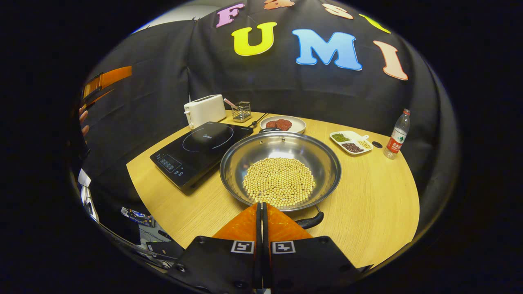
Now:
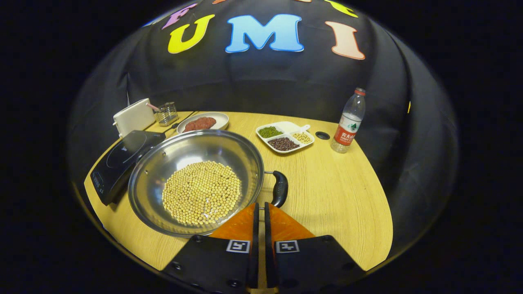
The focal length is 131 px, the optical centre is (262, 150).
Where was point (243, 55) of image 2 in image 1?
[311, 68]
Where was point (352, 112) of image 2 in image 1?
[400, 127]
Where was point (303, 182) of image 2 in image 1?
[368, 176]
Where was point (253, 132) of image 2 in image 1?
[326, 137]
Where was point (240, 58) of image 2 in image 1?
[308, 70]
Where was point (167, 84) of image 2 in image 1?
[236, 84]
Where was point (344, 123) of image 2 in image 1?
[395, 135]
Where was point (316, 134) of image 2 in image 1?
[372, 143]
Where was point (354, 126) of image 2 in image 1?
[401, 138]
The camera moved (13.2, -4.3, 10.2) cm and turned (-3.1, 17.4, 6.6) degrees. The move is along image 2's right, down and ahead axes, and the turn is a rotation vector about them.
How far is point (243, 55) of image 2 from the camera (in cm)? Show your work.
Same point in image 1: (311, 68)
Lens distortion: too large to triangulate
Depth ≈ 45.3 cm
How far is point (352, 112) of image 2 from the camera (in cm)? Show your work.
Same point in image 1: (400, 127)
Lens distortion: too large to triangulate
Depth ≈ 28.7 cm
